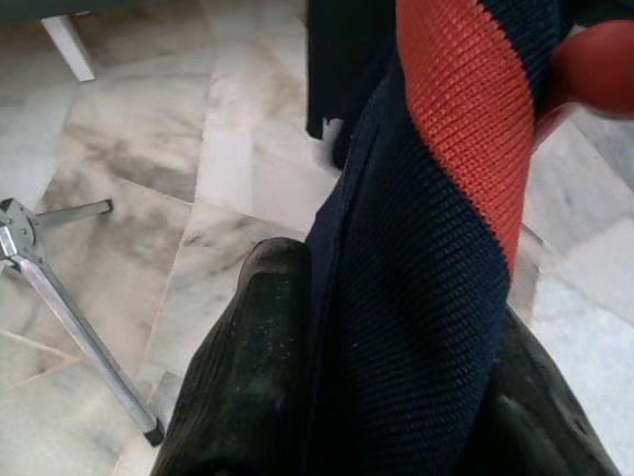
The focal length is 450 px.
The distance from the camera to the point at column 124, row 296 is 79.4 centimeters.
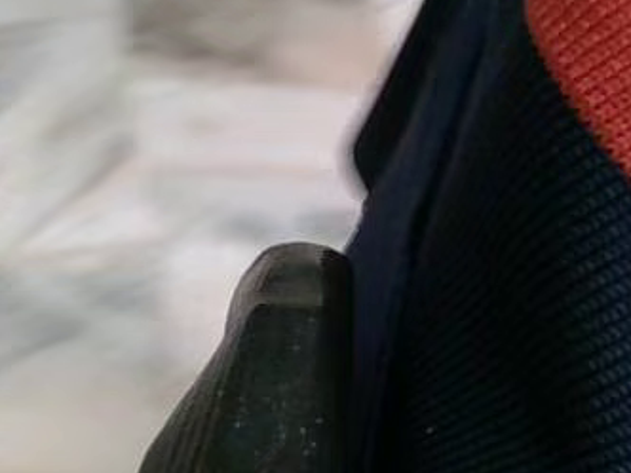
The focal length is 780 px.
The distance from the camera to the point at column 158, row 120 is 89.0 centimeters.
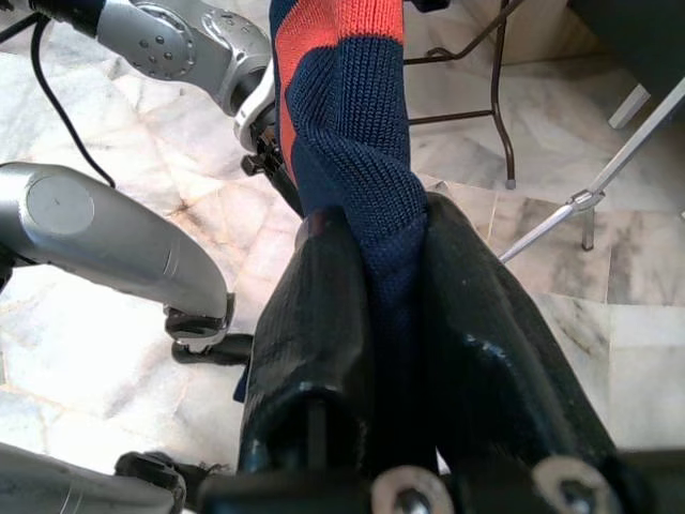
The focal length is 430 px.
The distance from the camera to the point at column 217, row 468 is 85.0 centimeters.
